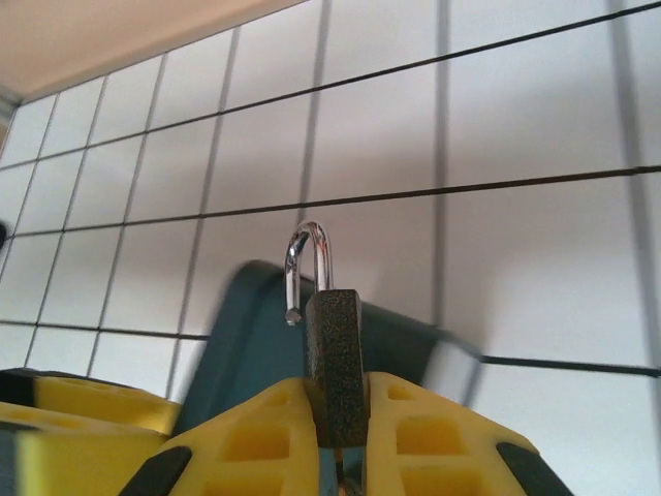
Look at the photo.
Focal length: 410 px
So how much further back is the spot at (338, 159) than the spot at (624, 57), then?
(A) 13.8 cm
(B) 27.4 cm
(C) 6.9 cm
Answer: C
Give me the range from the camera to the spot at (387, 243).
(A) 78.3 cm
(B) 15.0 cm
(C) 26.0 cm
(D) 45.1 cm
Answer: C
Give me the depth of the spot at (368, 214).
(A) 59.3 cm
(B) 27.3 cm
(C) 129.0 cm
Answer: B
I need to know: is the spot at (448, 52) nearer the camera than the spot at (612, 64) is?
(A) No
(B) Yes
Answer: A
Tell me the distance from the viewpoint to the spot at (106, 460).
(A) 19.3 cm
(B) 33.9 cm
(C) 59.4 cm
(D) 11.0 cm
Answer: D
